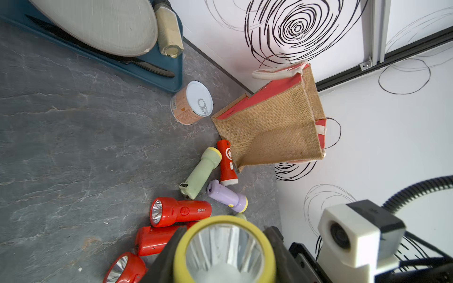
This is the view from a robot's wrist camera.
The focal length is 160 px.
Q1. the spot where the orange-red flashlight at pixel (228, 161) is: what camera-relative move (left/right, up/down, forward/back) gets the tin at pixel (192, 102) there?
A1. 77 mm right, 124 mm down, 92 mm forward.

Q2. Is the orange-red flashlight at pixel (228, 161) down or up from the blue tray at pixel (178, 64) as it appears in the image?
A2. Down.

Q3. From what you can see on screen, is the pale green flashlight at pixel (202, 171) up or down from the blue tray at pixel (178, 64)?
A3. Down.

